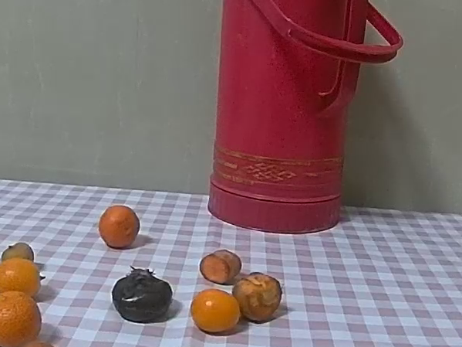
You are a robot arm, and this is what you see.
Looking at the dark round fruit at x=139, y=295, how wide is it, in centimetres?
Approximately 4.2 centimeters.
Estimate how far from the lens the dark round fruit at x=139, y=295 is. Use centimetres.
Approximately 39.6 centimeters.
What is the direct line distance between the red flask at x=298, y=8 and the dark round fruit at x=139, y=295, in centimetres?
Approximately 32.6 centimeters.
